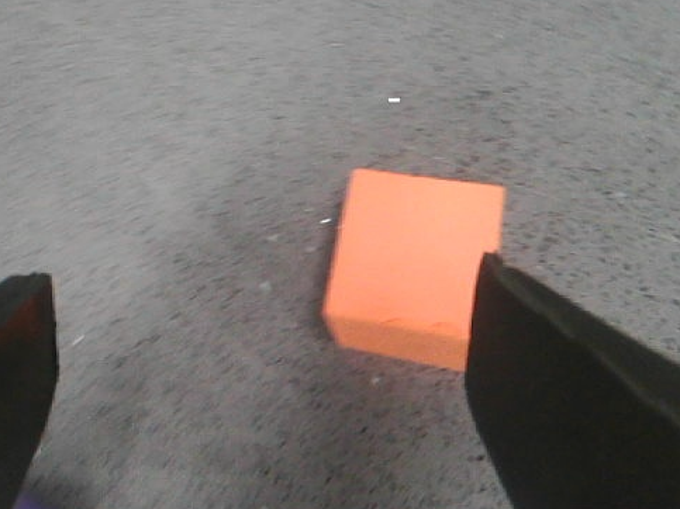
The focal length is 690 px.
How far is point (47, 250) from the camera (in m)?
0.378
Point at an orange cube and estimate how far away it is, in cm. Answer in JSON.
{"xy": [416, 235], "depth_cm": 27.1}
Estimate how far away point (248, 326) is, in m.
0.332
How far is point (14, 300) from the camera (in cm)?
9.5
